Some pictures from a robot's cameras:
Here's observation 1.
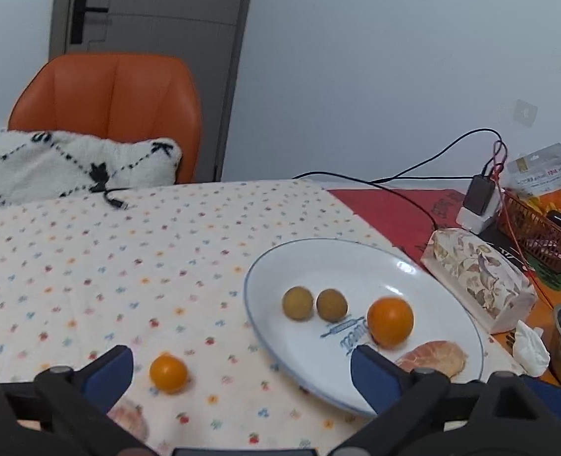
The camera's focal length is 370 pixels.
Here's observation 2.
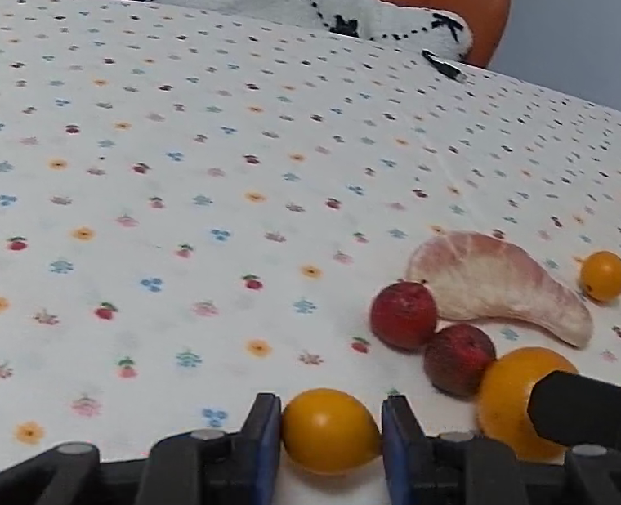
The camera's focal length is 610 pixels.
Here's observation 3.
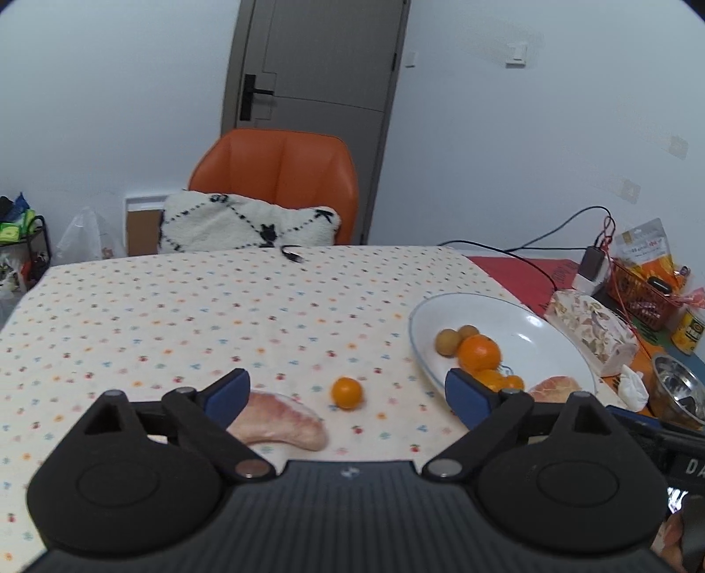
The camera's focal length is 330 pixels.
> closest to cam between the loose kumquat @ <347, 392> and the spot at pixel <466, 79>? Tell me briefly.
Pretty sure it's the loose kumquat @ <347, 392>.
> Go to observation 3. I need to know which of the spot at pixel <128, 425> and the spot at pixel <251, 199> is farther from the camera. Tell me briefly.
That's the spot at pixel <251, 199>.
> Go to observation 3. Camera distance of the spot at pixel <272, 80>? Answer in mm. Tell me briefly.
Its depth is about 1322 mm.
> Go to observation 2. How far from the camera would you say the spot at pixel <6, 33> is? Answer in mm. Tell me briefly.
It's 341 mm away.
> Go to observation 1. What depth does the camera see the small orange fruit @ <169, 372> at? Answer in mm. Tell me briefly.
About 213 mm from the camera.
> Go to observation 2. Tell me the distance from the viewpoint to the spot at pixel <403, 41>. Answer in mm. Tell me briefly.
I'd estimate 815 mm.
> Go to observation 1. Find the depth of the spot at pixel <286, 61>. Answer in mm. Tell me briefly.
Maybe 1410 mm.
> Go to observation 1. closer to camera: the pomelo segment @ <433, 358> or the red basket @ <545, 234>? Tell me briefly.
The pomelo segment is closest.
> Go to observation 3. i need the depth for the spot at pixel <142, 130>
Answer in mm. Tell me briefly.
The camera is 1202 mm from the spot at pixel <142, 130>.
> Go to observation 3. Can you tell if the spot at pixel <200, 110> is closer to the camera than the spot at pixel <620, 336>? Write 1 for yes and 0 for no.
0
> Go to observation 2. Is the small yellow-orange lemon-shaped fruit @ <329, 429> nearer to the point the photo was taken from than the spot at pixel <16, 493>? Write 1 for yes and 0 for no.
0
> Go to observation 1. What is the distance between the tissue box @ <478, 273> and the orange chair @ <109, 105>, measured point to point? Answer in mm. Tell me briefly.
That's roughly 852 mm.
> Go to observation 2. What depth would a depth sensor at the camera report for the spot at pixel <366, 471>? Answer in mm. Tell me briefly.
That's 176 mm.
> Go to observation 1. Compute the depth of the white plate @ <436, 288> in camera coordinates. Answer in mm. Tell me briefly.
Estimated at 339 mm.
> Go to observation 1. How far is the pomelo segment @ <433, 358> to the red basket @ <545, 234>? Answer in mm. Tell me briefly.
About 526 mm, straight-line.
